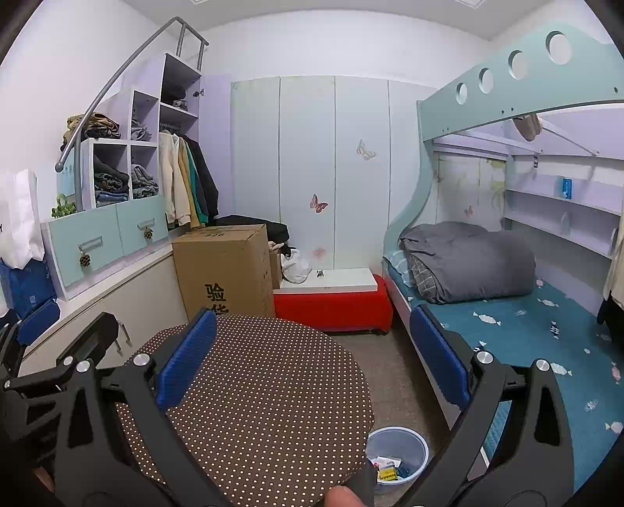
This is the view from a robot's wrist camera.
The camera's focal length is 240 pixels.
Q: Depth of the round table at (265, 390) from the viewer?
A: approximately 1.3 ft
Q: What's the as-the-crow-flies distance from the surface at (371, 190) to the low red bench at (335, 304)?
A: approximately 2.8 ft
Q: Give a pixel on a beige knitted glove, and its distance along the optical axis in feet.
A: beige knitted glove not visible
Q: Please tell me the depth of the rolled grey duvet as seen from the camera.
A: approximately 3.7 ft
Q: Locate a tall cardboard box and estimate the distance from the camera (feet).
A: (224, 269), 3.6 ft
